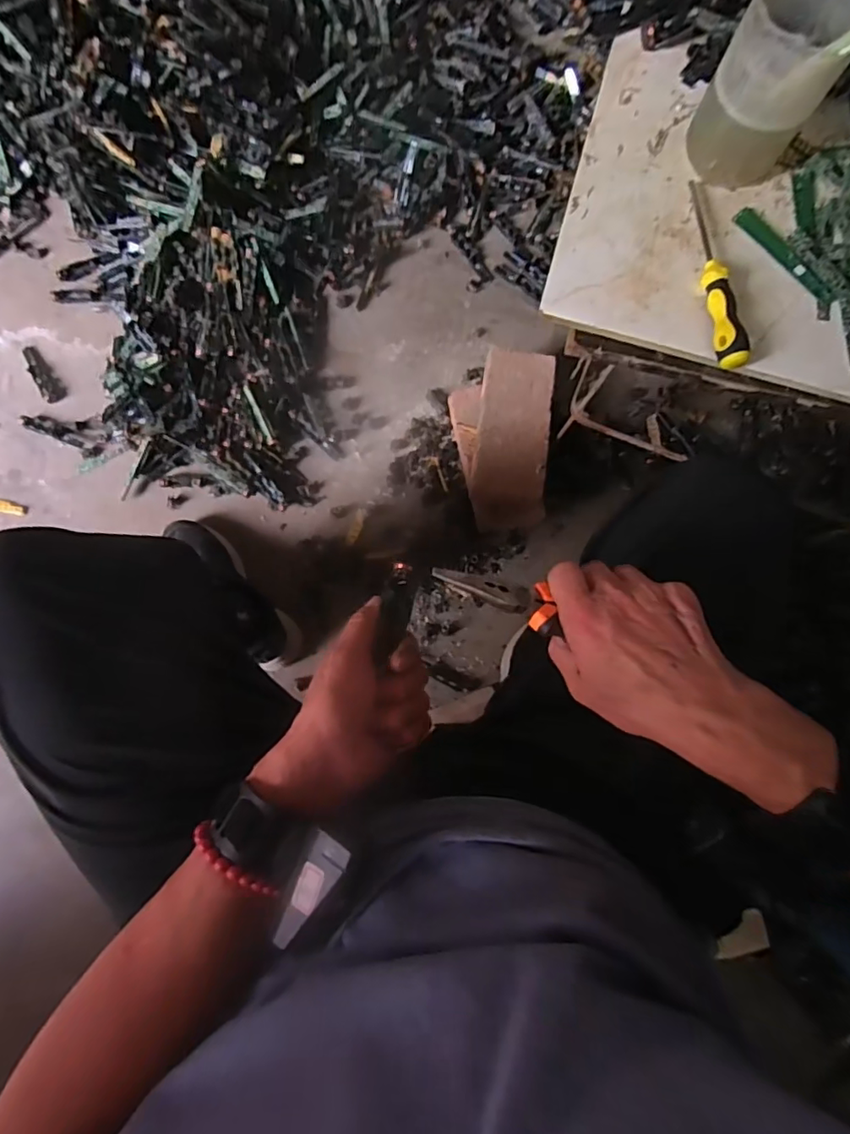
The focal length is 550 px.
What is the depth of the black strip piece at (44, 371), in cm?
82.5
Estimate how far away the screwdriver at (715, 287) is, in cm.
40.7
